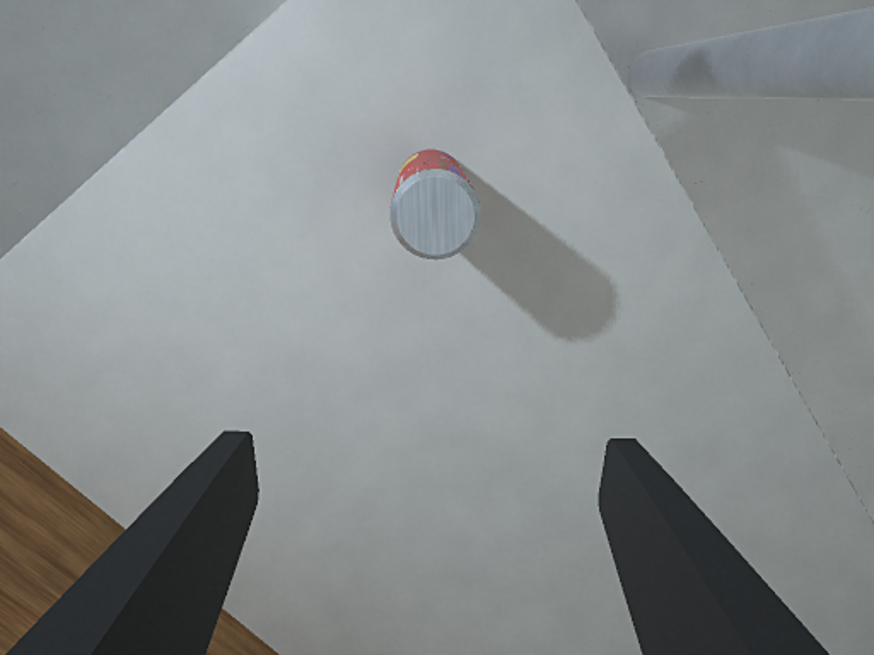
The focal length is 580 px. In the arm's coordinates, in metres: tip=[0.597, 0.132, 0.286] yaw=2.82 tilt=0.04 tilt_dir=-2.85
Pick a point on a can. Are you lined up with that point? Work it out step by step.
Can: at (434, 207)
Going straight down, the gripper lands at: (422, 223)
Error right in the image ≈ 0.006 m
Error up in the image ≈ 0.009 m
Image right, in the arm's axes = (cos(yaw), sin(yaw)) = (cos(2.82), sin(2.82)) = (-0.949, 0.316)
Image up, in the arm's axes = (-sin(yaw), cos(yaw)) = (-0.316, -0.949)
Move = error right × image right + error up × image up = 0.006 × (-0.949, 0.316) + 0.009 × (-0.316, -0.949) = (-0.009, -0.007) m
Target = tip + move = (0.597, 0.132) + (-0.009, -0.007) = (0.588, 0.125) m
Length of the move = √((-0.009)² + (-0.007)²) = 0.011 m
Lined up (within 0.02 m)? 0.011 < 0.02, so yes
